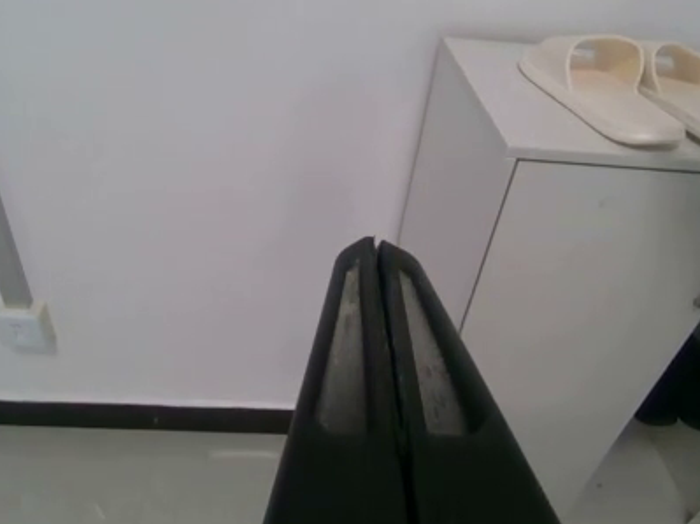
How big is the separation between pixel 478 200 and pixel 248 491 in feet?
2.68

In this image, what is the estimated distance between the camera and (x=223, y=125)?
805 mm

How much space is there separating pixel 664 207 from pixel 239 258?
0.62 metres

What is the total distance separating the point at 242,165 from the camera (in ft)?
2.77

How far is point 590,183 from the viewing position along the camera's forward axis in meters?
0.53

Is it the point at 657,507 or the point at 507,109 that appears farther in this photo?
the point at 657,507

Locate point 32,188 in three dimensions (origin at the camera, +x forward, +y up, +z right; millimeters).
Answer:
(837, 110, -475)

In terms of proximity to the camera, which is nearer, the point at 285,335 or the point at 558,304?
the point at 558,304

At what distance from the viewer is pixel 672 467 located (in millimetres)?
1088

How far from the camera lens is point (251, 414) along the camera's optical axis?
1.18m

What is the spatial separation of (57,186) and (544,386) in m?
0.74

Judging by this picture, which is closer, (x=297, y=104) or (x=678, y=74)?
(x=678, y=74)

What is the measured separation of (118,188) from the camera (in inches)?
33.40

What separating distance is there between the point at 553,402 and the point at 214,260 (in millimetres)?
558

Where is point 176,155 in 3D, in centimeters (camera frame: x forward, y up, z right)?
(82.3, 15.4, -25.2)

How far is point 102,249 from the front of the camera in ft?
2.99

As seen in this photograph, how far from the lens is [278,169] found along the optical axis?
85.1 centimetres

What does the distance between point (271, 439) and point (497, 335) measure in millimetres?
717

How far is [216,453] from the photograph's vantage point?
116.6 centimetres

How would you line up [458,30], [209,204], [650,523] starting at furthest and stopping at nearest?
[650,523]
[209,204]
[458,30]

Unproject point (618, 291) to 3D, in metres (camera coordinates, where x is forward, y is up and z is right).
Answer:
(0.621, -0.032, 0.286)

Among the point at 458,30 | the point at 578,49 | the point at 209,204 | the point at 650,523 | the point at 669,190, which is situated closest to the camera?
the point at 669,190

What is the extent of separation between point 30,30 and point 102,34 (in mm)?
89
